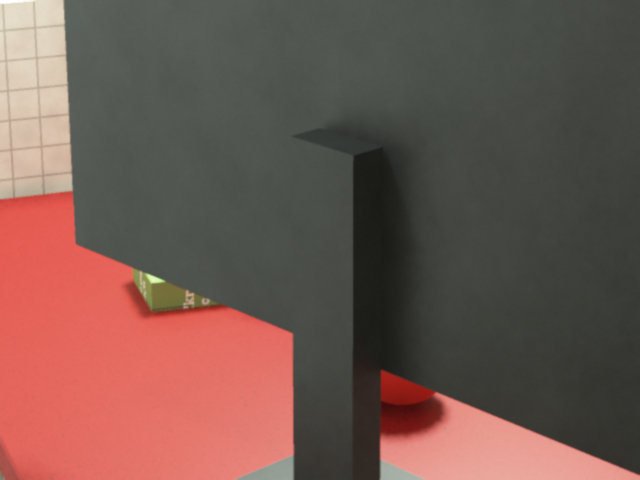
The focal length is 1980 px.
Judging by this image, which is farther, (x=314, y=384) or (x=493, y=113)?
(x=314, y=384)

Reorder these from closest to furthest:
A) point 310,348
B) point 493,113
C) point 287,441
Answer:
point 493,113 < point 310,348 < point 287,441

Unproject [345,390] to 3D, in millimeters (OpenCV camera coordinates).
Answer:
(16, 94, 1232)

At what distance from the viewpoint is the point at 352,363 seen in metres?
1.22

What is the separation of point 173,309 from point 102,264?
0.438 feet

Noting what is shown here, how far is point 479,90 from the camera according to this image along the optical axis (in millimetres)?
1124

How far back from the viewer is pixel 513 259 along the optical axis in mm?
1136

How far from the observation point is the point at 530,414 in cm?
115.6

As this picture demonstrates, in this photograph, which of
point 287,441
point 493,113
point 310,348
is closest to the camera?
point 493,113

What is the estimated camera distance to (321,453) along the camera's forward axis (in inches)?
49.80

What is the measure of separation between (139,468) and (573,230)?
44.6 centimetres

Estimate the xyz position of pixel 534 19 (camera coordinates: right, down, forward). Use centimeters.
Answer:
(11.7, -12.1, 108.1)

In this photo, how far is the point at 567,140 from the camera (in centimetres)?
108.4

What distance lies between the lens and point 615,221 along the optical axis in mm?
1073

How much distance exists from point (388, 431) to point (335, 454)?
0.706 ft

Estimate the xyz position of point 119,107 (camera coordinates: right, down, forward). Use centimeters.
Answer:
(-14.0, -9.3, 138.0)

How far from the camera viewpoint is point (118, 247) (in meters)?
1.42

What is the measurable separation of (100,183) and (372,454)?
0.31 m

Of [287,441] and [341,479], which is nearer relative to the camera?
[341,479]

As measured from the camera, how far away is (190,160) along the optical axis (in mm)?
1336

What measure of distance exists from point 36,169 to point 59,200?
4.3 centimetres

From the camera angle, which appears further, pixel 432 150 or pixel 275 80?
pixel 275 80

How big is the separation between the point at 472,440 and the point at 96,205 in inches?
12.76
